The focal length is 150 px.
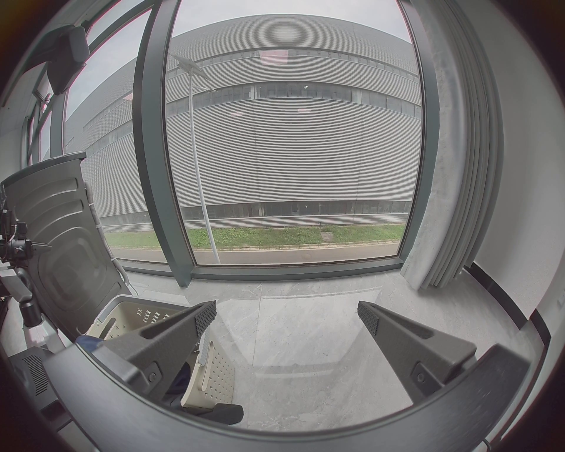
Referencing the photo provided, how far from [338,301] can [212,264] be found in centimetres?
79.1

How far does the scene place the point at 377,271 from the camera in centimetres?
88.6

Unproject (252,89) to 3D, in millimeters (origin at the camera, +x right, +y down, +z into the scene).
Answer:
(-135, -619, 546)

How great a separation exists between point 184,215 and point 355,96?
1.109 m

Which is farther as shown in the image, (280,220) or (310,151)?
(280,220)

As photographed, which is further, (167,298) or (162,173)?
(167,298)

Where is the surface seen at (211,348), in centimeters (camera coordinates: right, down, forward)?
(-16.7, 29.0, 28.2)

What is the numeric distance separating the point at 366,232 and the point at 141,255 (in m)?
1.610

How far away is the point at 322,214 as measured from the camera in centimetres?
81.4

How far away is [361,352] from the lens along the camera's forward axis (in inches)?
18.33

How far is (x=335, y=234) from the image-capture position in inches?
34.14

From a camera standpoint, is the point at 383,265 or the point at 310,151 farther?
the point at 383,265

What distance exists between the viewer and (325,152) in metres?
0.680

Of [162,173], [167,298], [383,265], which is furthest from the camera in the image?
[383,265]

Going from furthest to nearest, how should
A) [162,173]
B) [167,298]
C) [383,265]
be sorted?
[383,265], [167,298], [162,173]

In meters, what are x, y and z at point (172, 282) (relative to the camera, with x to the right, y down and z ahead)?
(-0.726, 0.374, 0.841)

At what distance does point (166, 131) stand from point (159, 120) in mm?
67

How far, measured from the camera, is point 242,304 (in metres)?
0.732

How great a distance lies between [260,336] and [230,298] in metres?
0.281

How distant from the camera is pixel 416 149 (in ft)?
2.135

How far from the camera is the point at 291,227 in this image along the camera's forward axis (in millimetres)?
842

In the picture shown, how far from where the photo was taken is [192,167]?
2.263ft

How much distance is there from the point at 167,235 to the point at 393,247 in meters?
1.402
